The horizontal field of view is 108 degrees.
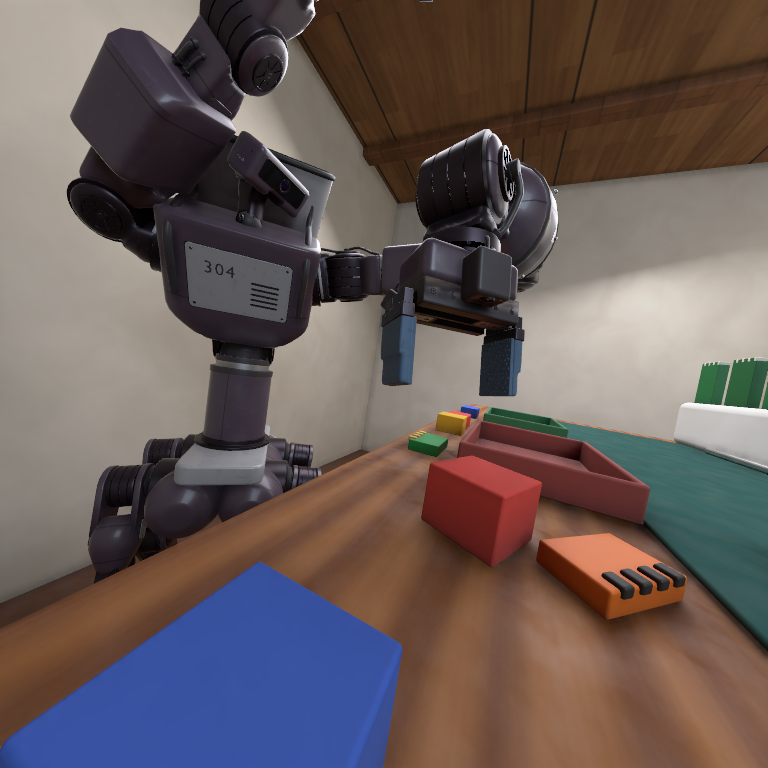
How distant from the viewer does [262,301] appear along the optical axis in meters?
0.627

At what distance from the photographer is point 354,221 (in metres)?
2.145

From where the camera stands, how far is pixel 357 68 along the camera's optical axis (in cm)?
153.9

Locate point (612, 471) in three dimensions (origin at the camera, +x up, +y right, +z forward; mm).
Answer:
(-118, 307, 371)

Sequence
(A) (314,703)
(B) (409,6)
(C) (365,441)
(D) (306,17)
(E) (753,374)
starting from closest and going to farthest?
(A) (314,703)
(D) (306,17)
(E) (753,374)
(B) (409,6)
(C) (365,441)

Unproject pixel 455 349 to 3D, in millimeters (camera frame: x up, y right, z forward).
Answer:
(312, 646, 2496)

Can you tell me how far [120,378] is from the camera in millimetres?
1008

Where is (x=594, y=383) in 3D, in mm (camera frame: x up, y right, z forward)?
(4, 1581, 2074)

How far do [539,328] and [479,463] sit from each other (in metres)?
2.345

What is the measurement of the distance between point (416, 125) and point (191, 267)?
2052mm

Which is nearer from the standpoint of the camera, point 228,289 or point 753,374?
point 228,289

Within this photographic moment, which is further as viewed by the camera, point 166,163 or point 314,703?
point 166,163

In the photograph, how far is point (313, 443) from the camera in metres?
2.128

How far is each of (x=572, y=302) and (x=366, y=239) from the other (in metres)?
1.724

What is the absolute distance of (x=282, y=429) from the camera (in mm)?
1800

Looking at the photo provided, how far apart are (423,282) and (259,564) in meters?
0.193

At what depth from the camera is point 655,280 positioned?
76.23 inches

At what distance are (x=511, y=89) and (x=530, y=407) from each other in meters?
2.017

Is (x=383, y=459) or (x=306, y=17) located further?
(x=306, y=17)

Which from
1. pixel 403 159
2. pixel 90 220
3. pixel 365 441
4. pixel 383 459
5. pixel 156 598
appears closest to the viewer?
pixel 156 598

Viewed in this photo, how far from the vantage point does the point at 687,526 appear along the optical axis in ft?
0.967

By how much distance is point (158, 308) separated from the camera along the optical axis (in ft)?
3.539

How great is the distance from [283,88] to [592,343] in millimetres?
2500
